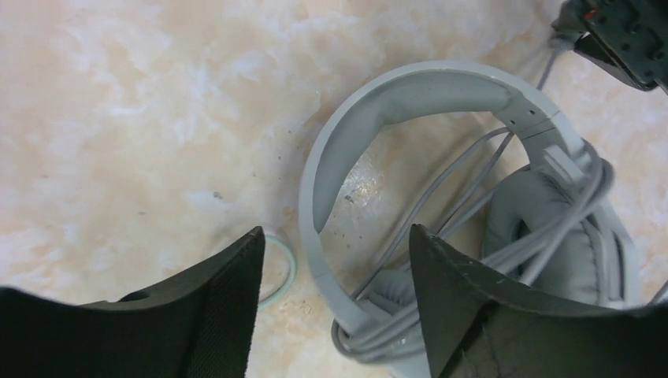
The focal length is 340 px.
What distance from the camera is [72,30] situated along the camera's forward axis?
19.3 cm

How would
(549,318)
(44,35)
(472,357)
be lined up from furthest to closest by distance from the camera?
(44,35) → (472,357) → (549,318)

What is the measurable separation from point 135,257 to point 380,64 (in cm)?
20.0

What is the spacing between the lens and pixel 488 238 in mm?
239

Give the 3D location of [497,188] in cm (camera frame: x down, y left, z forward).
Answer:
(0.0, -10.5, 22.6)

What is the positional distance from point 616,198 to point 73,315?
1.184ft

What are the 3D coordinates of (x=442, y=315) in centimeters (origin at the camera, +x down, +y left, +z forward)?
(3.7, -3.0, 9.9)

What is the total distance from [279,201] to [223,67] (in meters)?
0.092

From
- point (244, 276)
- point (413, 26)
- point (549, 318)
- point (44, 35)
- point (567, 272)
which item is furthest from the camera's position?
point (413, 26)

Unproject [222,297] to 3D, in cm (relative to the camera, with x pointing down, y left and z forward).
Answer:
(3.0, 3.3, 9.5)

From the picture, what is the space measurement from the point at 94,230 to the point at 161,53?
0.112 m

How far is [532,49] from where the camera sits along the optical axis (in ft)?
0.871

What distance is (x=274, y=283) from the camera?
0.220 metres

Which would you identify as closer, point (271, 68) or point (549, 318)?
point (549, 318)

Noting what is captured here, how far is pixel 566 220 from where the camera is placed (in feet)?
0.520

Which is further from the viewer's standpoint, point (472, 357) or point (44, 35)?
point (44, 35)

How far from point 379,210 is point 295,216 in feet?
0.191

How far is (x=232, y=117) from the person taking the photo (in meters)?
0.214

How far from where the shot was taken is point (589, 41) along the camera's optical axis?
0.802 feet

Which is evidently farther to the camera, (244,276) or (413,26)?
(413,26)

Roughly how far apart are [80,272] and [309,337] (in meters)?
0.143

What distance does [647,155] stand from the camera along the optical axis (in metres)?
0.293

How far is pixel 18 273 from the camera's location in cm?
18.7
